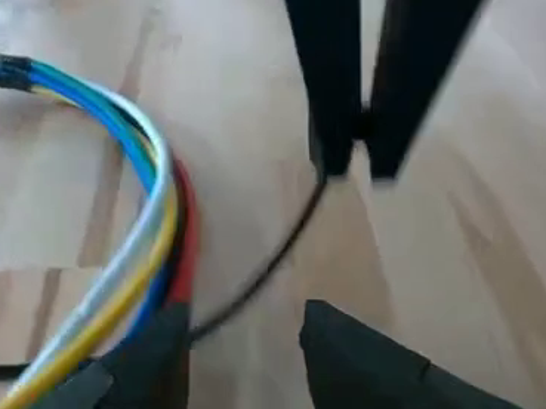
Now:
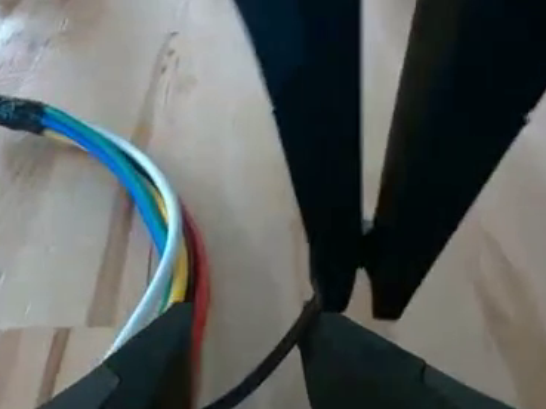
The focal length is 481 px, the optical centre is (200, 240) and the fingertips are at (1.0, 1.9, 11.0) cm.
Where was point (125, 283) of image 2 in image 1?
[115, 224]
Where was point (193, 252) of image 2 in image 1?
[181, 188]
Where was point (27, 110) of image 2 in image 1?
[14, 66]
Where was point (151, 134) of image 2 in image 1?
[139, 87]
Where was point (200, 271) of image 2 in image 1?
[189, 205]
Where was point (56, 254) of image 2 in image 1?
[47, 202]
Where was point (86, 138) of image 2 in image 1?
[75, 92]
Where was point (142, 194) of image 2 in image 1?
[132, 142]
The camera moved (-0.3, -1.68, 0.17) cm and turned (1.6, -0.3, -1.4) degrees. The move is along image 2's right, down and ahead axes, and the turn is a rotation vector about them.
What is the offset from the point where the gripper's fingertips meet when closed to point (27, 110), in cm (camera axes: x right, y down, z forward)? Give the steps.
In image 1: (14, 66)
Lens distortion: small
With the camera's turn undone = (14, 66) rotated by (-1.6, 0.3, 1.4) degrees = (23, 77)
Disparity in y = 77 − 110 = -33 px
Pixels from centre = 77 − 240 = -163 px
Depth = (focal length × move down − pixels from centre × move ahead) / disparity = (481 × (-1.68) − (-163) × 0.17) / (-33) = (-808.08 − (-27.71)) / (-33) = -780.37 / (-33) = 23.6 cm
Right of the camera = (x − centre x) × depth / focal length = (27 − 200) × 23.6 / 481 = -8.5 cm
Down from the camera = (y − centre y) × depth / focal length = (110 − 240) × 23.6 / 481 = -6.4 cm
From the fingertips = (right, down, depth) − fingertips = (-8.5, -6.4, 23.6) − (1.0, 1.9, 11.0) = (-9.5, -8.3, 12.6) cm
Between the fingers? no
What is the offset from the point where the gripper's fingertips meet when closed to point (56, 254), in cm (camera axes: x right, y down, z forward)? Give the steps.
In image 1: (47, 202)
Lens distortion: small
With the camera's turn undone = (47, 202) rotated by (-1.6, 0.3, 1.4) degrees = (51, 212)
Disparity in y = 212 − 254 = -42 px
Pixels from centre = 212 − 240 = -28 px
Depth = (focal length × move down − pixels from centre × move ahead) / disparity = (481 × (-1.68) − (-28) × 0.17) / (-42) = (-808.08 − (-4.76)) / (-42) = -803.32 / (-42) = 19.1 cm
Right of the camera = (x − centre x) × depth / focal length = (56 − 200) × 19.1 / 481 = -5.7 cm
Down from the camera = (y − centre y) × depth / focal length = (254 − 240) × 19.1 / 481 = 0.6 cm
From the fingertips = (right, down, depth) − fingertips = (-5.7, 0.6, 19.1) − (1.0, 1.9, 11.0) = (-6.7, -1.3, 8.1) cm
Between the fingers? no
